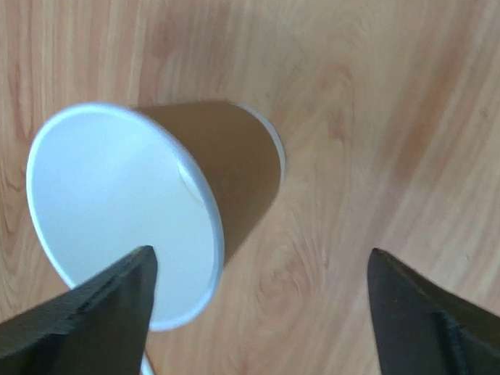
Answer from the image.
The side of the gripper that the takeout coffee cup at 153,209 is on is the left.
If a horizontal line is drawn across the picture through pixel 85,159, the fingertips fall below it.
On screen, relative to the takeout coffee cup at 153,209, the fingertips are lower.
